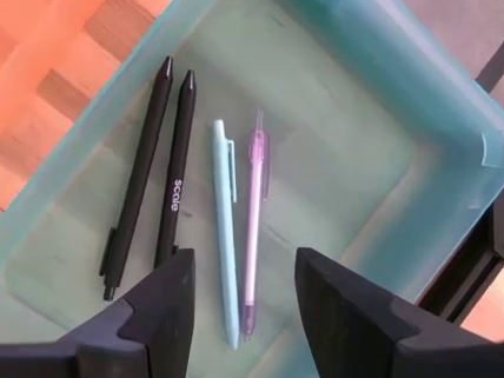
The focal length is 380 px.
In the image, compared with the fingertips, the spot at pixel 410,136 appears higher.
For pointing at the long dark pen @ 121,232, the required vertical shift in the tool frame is down.
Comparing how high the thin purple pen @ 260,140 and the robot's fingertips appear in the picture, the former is higher.
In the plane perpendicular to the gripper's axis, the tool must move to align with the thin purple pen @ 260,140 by 0.7 inches to the right and 0.3 inches up.
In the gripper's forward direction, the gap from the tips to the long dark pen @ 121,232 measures 4.3 inches.
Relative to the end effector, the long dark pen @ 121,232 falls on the left.
